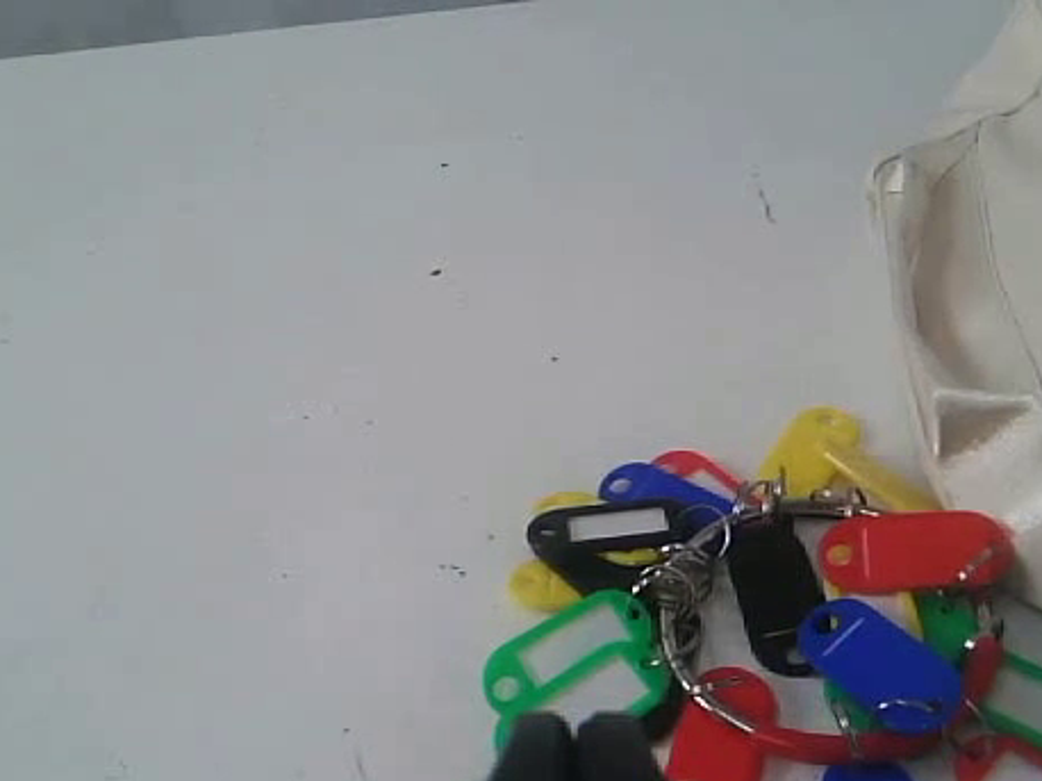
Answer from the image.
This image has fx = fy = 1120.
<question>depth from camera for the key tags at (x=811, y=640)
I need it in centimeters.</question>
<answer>28.4</answer>
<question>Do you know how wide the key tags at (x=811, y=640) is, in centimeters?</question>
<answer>2.2</answer>
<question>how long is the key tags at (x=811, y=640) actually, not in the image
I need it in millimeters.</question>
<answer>44</answer>
